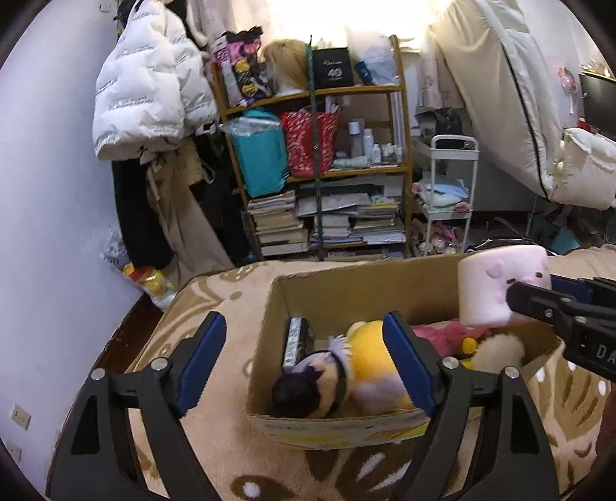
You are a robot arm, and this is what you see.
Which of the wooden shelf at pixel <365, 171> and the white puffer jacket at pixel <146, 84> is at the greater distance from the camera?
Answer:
the wooden shelf
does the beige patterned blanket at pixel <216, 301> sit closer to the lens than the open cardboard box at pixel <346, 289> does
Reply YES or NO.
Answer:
NO
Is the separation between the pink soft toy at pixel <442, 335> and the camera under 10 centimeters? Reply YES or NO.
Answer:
NO
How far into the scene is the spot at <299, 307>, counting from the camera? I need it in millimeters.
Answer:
about 248 millimeters
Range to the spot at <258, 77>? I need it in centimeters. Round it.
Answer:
about 70 centimeters
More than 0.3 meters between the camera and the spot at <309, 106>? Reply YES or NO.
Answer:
YES
